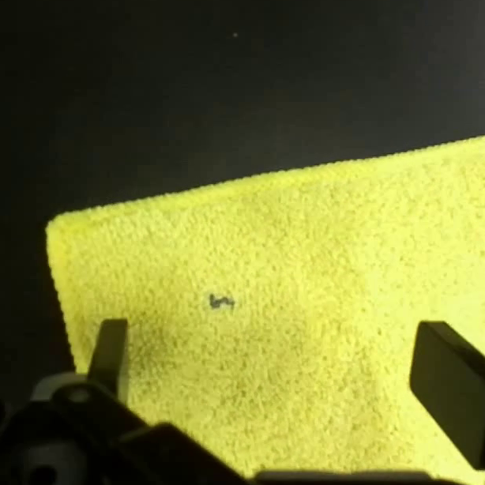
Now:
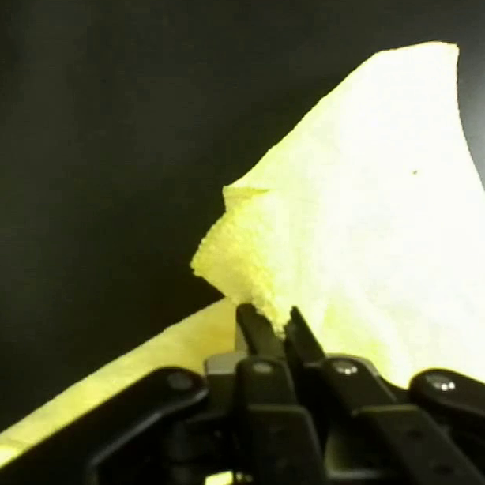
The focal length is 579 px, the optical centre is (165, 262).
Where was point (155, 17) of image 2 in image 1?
[338, 122]
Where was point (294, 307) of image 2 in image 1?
moved
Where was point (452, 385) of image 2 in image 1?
on the gripper
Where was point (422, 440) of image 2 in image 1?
on the gripper
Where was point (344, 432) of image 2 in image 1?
on the gripper
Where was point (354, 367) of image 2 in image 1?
on the gripper
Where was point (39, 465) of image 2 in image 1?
on the gripper
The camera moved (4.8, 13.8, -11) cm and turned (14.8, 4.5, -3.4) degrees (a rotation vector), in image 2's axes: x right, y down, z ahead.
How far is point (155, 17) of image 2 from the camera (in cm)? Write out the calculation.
Match in image 1: (338, 122)
Lens distortion: small
Corrected for the turn = (338, 122) rotated by (-14.8, -4.5, 3.4) degrees = (289, 284)
Disparity in y = 284 − 17 = 267 px
Pixels from centre = 284 − 262 = 22 px
Depth = (focal length × move down − pixels from centre × move ahead) / disparity = (579 × 13.8 − 22 × (-11)) / 267 = (7990.2 − (-242)) / 267 = 8232.2 / 267 = 30.8 cm
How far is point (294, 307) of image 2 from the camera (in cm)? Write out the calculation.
Match in image 1: it moved, so can't triangulate
Depth ≈ 16.5 cm
